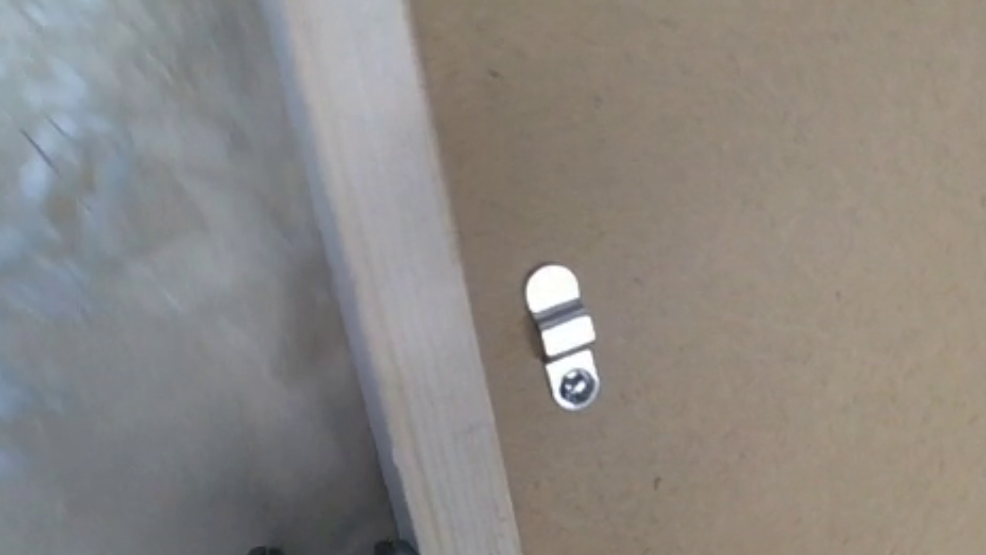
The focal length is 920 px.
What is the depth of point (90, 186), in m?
0.13
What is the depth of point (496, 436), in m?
0.15
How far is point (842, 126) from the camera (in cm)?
14.9
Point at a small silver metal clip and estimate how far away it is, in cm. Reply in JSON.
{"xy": [551, 288], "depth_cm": 14.7}
